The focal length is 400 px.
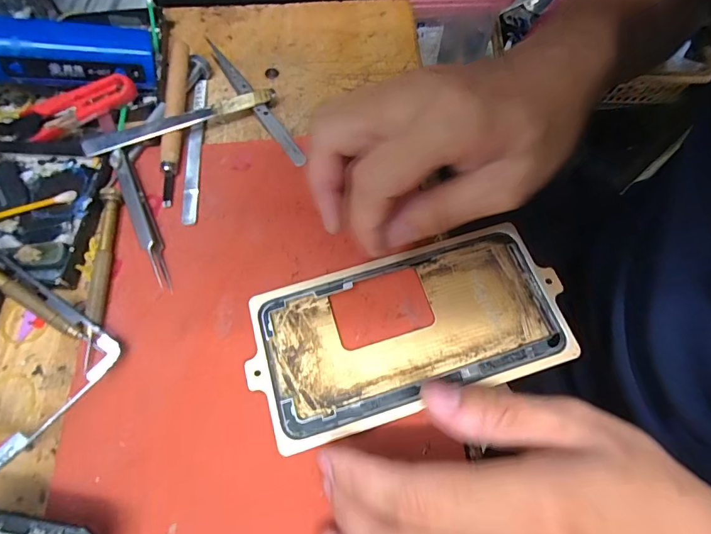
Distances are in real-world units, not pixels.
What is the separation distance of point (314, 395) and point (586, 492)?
0.125 meters

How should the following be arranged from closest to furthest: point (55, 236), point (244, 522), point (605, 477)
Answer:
1. point (605, 477)
2. point (244, 522)
3. point (55, 236)

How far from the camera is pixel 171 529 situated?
0.193 m

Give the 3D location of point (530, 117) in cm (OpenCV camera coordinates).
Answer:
(7.6, -6.4, 17.2)

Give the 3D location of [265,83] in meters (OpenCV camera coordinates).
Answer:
(-0.069, -0.142, 0.311)

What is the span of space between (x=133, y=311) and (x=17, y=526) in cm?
10.4

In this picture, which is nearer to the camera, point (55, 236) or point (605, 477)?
point (605, 477)

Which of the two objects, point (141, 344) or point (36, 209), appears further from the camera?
point (36, 209)

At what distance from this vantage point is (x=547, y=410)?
17.2cm

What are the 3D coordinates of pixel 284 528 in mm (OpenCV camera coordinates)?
(-33, 123, 194)

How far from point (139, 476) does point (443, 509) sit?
15.0cm

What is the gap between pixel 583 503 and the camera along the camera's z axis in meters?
0.141

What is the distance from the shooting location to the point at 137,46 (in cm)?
27.7

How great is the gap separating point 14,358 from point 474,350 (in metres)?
0.256

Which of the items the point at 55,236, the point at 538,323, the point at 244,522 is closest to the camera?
the point at 244,522

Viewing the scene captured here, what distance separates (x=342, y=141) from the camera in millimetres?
184

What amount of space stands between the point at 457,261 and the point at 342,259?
0.069 metres

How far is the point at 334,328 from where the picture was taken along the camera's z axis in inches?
8.97

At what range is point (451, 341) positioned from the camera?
0.730ft

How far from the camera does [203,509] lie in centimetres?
19.8

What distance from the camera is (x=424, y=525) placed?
14.6cm

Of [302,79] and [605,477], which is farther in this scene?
[302,79]

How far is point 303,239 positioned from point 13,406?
0.589 ft
